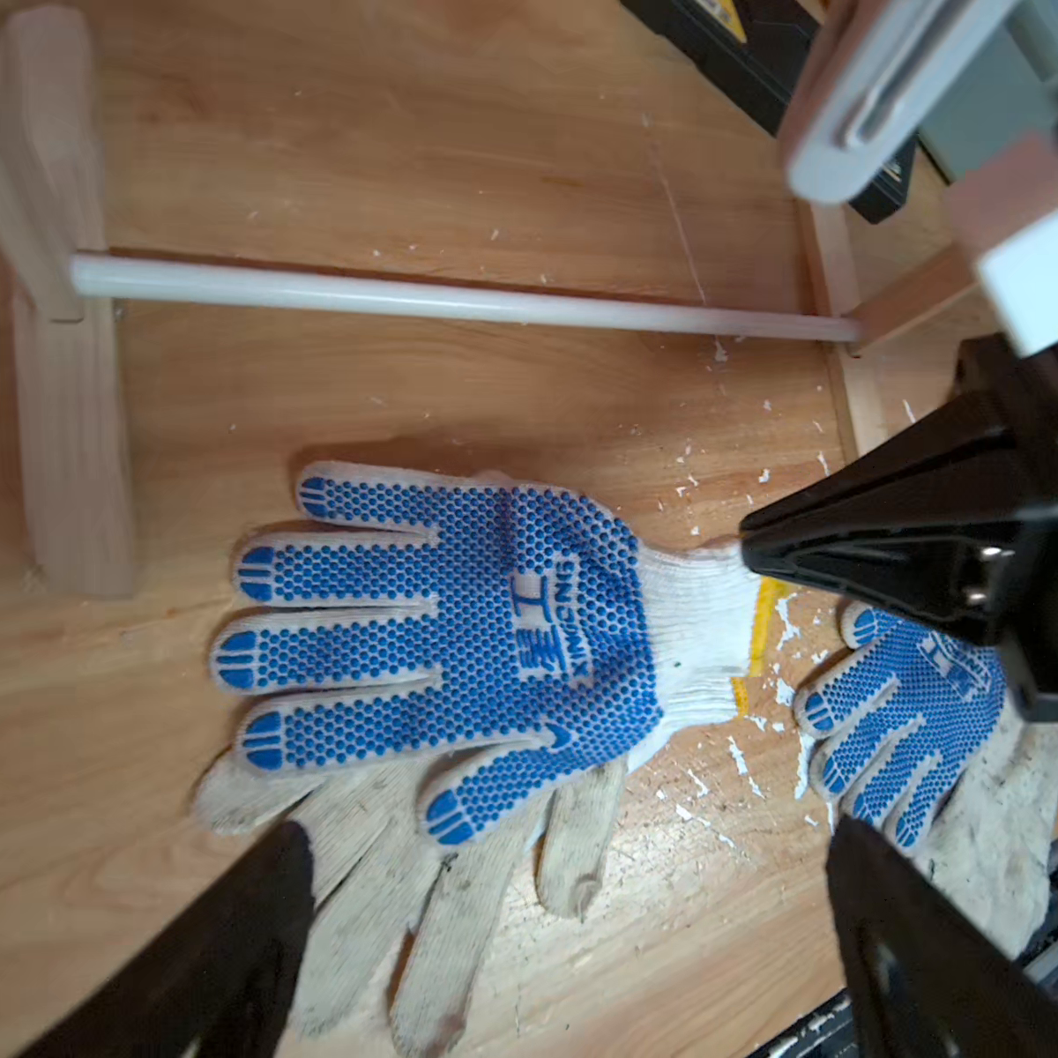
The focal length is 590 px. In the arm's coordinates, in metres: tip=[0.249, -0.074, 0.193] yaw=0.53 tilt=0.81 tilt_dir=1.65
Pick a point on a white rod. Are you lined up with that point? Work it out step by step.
White rod: at (107, 277)
Spot straight below the gripper: (403, 740)
Error right in the image ~ -0.119 m
Error up in the image ~ 0.159 m
Image right, in the arm's axes = (cos(yaw), sin(yaw)) = (cos(0.53), sin(0.53)) = (0.863, 0.506)
Image up, in the arm's axes = (-sin(yaw), cos(yaw)) = (-0.506, 0.863)
Move = error right * image right + error up * image up = -0.119 * (0.863, 0.506) + 0.159 * (-0.506, 0.863) = (-0.183, 0.077) m
Goal = tip + move = (0.249, -0.074) + (-0.183, 0.077) = (0.066, 0.003) m
Distance to move = sqrt((-0.183)**2 + 0.077**2) = 0.199 m
Lined up (within 0.02 m)? 0.199 >= 0.02, so no
